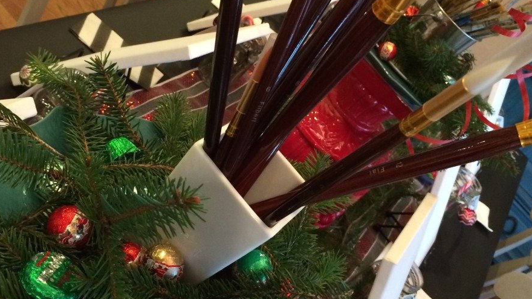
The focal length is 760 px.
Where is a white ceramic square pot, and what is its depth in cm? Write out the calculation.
Location: (227, 213)
Edge pixels: (183, 279), (277, 153)
Apparent size = √((277 − 183)² + (279 − 153)²) = 157 px
Real size ≈ 9.5 cm
Depth = focal length × real size / apparent size = 760 × 9.5 / 157 = 46.0 cm
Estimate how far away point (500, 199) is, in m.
1.37
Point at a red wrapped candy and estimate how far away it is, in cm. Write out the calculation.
Location: (69, 226)
Edge pixels: (51, 213), (88, 240)
Apparent size = √((88 − 51)² + (240 − 213)²) = 46 px
Real size ≈ 2.8 cm
Depth = focal length × real size / apparent size = 760 × 2.8 / 46 = 46.3 cm
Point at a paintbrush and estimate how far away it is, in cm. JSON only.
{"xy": [368, 29], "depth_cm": 37.2}
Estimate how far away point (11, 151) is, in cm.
46.1
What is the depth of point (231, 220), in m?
0.45
